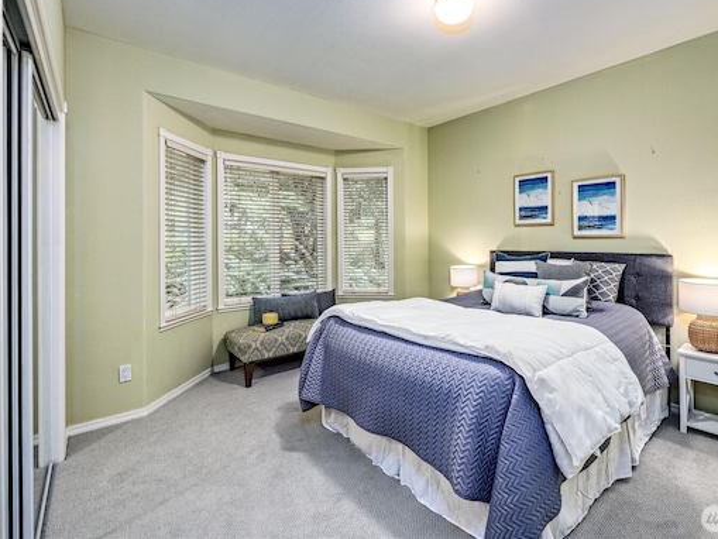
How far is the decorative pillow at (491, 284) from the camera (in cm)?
316.8
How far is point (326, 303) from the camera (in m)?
4.36
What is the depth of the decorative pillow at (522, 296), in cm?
271.5
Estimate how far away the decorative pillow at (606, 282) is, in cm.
302.7
